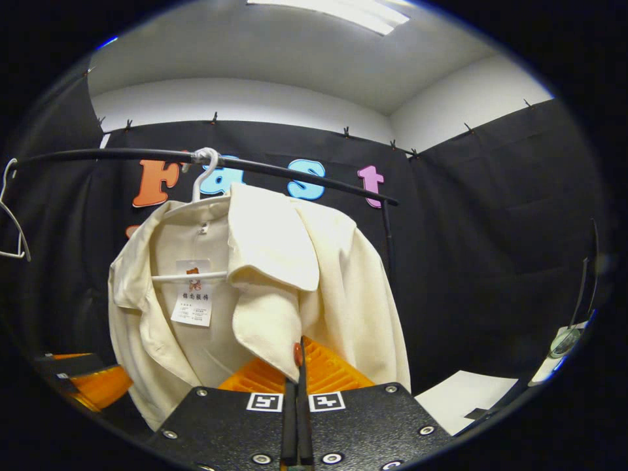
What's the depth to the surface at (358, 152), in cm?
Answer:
Depth: 122.9 cm.
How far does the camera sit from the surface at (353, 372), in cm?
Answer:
I'd estimate 8.6 cm.
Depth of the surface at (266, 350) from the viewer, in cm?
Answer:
Somewhere near 9.4 cm.
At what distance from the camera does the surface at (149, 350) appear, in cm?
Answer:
It's roughly 16.8 cm from the lens.
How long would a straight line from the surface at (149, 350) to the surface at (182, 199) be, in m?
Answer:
They're about 0.811 m apart.
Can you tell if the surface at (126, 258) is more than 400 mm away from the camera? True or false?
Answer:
false
